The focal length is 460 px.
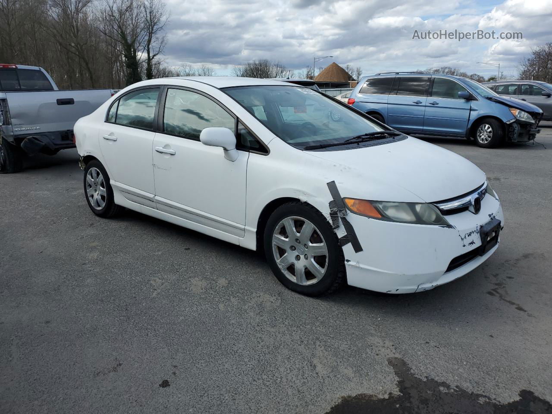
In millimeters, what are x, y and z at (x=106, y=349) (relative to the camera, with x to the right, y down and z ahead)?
(-1044, 880, 2809)

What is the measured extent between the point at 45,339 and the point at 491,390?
268cm

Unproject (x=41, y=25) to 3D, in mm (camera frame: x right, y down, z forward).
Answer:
(-18121, -14028, 35125)

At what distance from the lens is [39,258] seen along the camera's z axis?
4.26 metres

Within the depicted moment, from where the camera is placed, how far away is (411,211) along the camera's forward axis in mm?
2961

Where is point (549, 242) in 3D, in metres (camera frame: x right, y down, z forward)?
(2.76, 0.35, 4.59)

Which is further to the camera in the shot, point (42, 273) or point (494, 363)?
point (42, 273)

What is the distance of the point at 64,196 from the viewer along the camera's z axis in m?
6.59

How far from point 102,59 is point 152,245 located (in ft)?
135

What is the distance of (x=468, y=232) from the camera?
10.2 feet

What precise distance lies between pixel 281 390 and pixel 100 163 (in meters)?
3.67

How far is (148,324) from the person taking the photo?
3088 mm

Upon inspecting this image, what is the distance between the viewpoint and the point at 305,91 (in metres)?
4.68

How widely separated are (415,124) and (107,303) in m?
9.96

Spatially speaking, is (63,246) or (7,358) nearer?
(7,358)

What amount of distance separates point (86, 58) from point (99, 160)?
38.2 meters

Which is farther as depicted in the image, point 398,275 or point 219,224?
point 219,224

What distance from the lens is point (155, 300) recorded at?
3439mm

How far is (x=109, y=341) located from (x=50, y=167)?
7.01 metres

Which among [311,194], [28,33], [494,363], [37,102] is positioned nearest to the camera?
[494,363]

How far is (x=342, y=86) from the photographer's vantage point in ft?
259

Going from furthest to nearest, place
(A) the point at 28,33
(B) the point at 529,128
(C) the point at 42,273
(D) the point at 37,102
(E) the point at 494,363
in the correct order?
(A) the point at 28,33, (B) the point at 529,128, (D) the point at 37,102, (C) the point at 42,273, (E) the point at 494,363

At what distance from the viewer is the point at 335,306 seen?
3.32 meters
